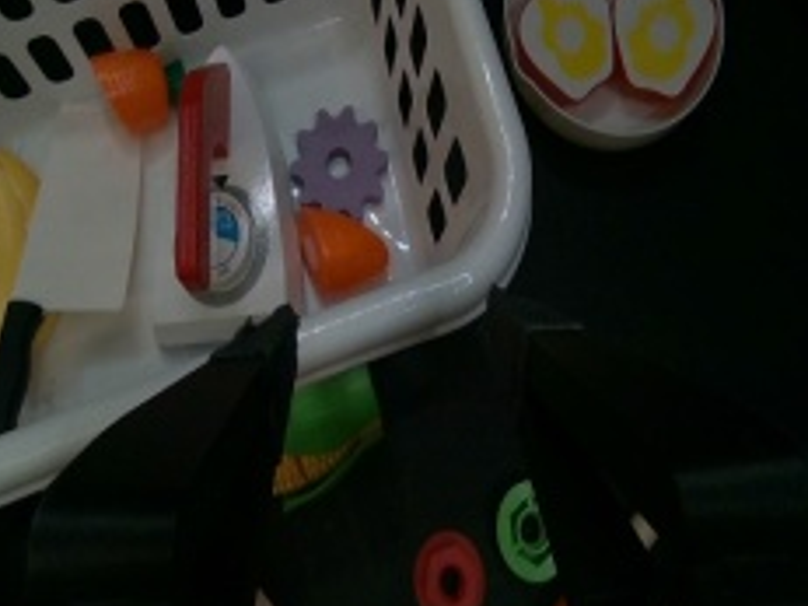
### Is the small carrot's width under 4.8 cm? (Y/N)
Y

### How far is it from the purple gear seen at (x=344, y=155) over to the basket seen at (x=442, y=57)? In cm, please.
Roughly 9.6 cm in a straight line.

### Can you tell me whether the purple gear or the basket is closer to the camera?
The basket is closer.

